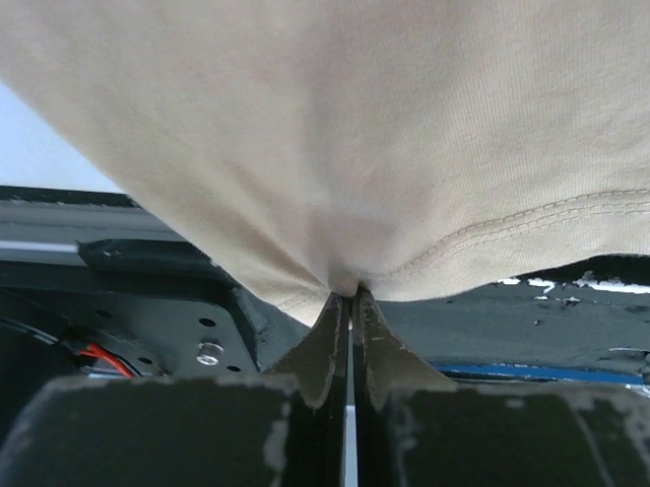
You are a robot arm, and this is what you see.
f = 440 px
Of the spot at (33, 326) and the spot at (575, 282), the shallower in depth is the spot at (575, 282).
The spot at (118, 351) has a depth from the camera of 19.6cm.
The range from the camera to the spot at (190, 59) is 9.4cm.
